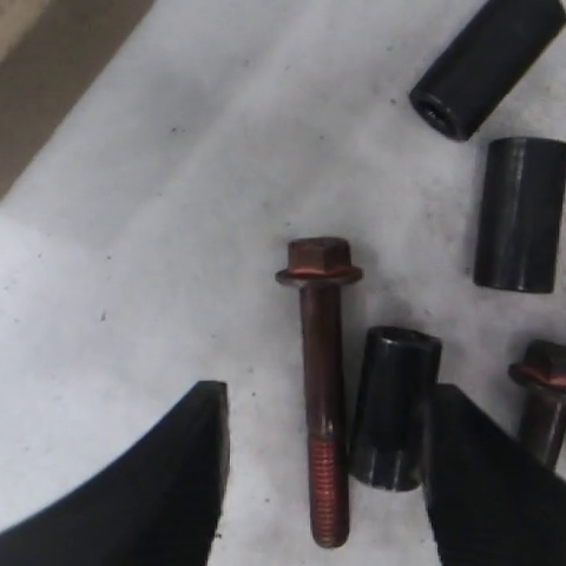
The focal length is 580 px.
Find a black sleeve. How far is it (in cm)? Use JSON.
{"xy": [395, 407], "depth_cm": 13.1}
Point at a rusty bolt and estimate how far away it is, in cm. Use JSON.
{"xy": [322, 342], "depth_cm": 13.5}
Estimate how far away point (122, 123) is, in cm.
14.3
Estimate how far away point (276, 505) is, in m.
0.15
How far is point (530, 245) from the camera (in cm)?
12.9
